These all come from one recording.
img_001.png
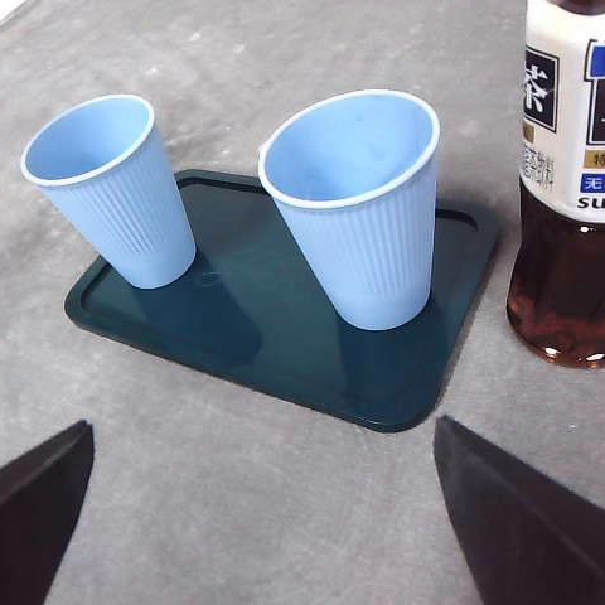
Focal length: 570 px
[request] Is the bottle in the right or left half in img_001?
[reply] right
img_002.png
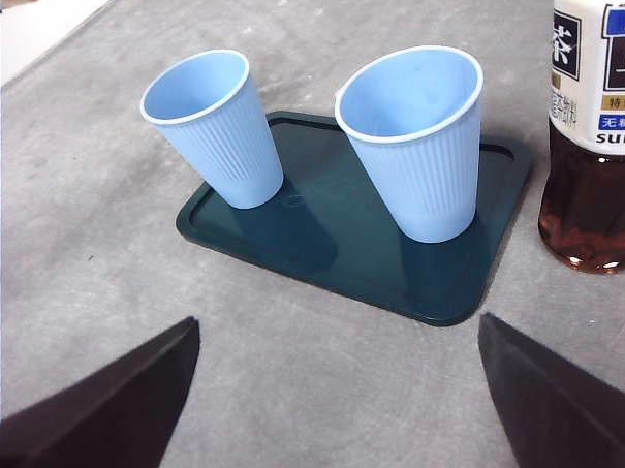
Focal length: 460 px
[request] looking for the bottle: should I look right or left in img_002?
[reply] right
